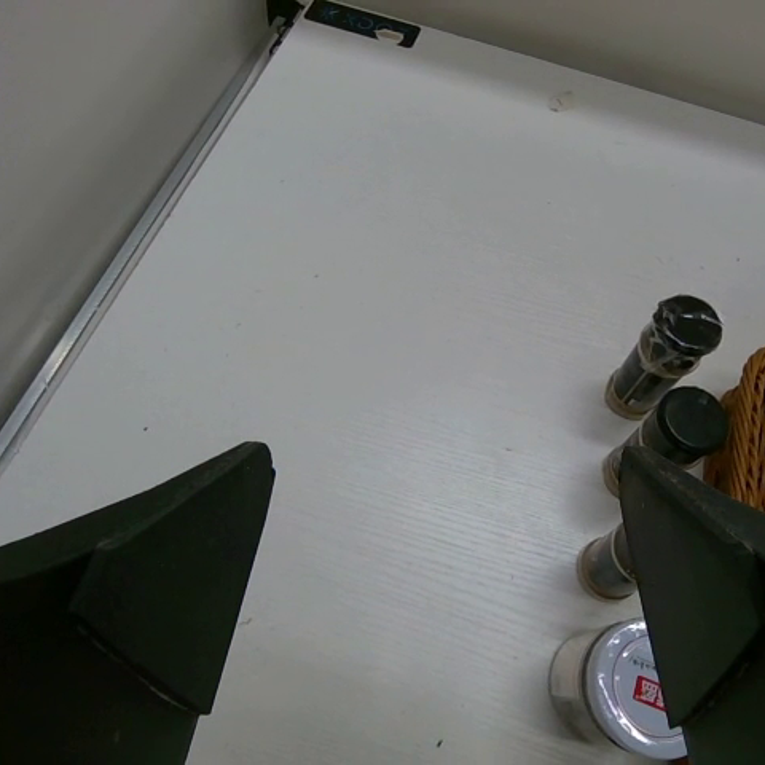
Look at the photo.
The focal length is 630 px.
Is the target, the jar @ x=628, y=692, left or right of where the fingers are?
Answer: right
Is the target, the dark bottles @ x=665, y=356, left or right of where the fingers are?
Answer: right
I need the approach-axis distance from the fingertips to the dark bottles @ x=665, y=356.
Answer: about 17.2 centimetres
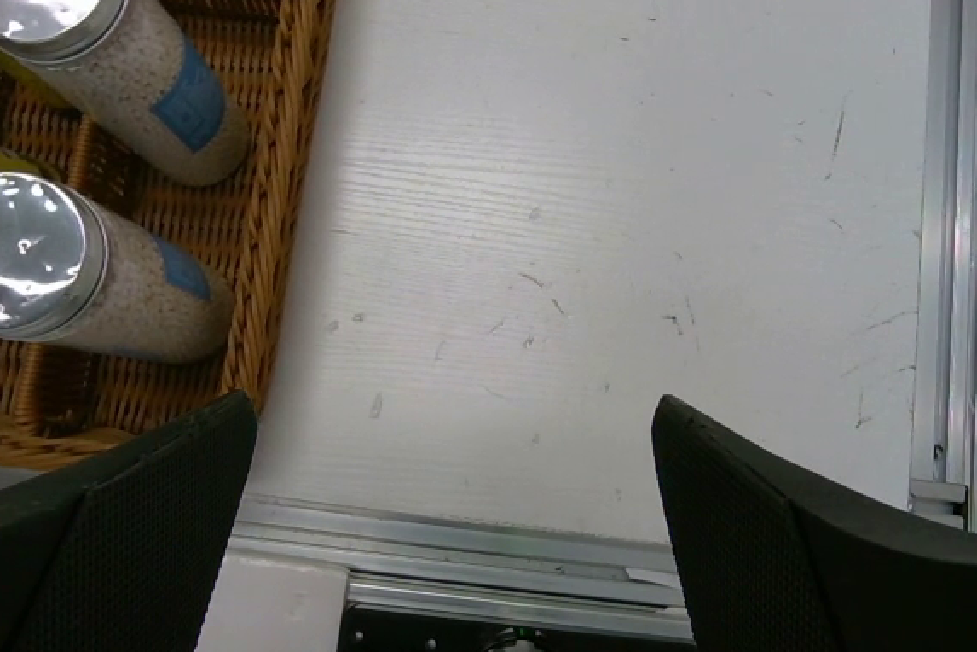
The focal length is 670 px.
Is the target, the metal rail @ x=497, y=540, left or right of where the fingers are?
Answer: right
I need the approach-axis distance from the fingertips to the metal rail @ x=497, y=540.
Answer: about 6.6 centimetres
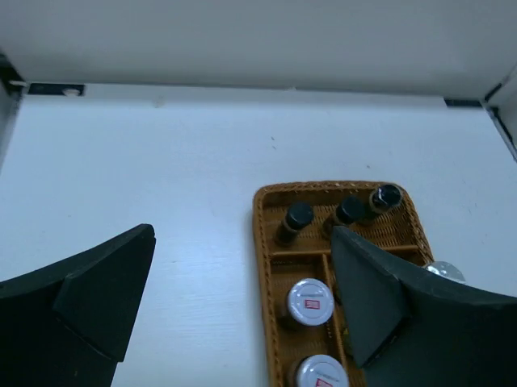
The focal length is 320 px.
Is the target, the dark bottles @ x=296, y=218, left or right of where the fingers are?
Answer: right
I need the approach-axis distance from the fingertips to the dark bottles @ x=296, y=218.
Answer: about 19.2 centimetres
